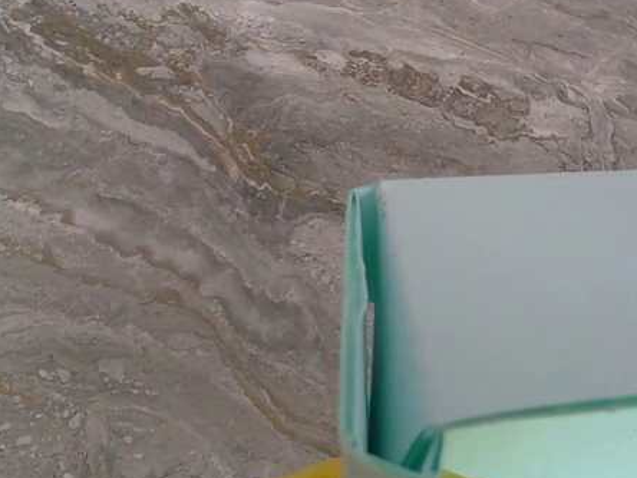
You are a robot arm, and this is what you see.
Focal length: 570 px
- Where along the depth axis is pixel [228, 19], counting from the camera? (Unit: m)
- 0.308 m.
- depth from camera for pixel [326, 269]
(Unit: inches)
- 9.9 in.
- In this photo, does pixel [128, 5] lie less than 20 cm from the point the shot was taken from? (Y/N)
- N.
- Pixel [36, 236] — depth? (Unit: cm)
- 22.4 cm.
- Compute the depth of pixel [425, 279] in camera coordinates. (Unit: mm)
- 83 mm.
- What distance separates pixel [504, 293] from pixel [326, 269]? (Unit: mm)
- 173 mm.
